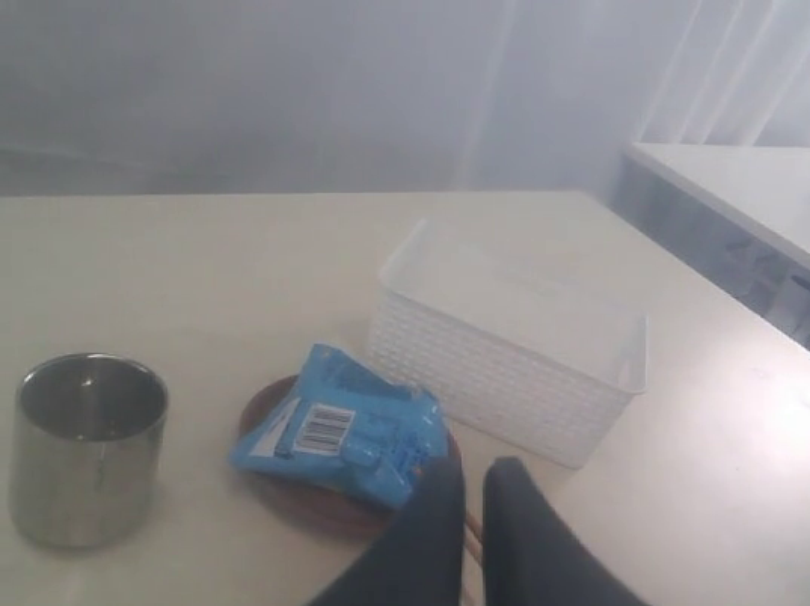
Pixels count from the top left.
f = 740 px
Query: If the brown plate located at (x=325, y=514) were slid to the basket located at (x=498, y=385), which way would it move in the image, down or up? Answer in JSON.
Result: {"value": "up"}
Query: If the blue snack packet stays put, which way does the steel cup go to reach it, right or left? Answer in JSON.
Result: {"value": "right"}
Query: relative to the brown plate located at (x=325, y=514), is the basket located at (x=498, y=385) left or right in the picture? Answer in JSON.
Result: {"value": "right"}
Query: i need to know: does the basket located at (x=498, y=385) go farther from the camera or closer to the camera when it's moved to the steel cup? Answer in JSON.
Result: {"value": "closer"}
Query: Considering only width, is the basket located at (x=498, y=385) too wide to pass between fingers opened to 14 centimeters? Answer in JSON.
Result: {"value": true}
